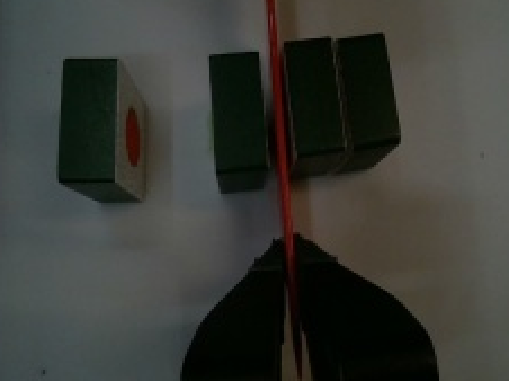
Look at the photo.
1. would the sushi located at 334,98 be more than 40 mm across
no
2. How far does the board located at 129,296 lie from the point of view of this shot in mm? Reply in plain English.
The distance from the camera to the board located at 129,296 is 136 mm.
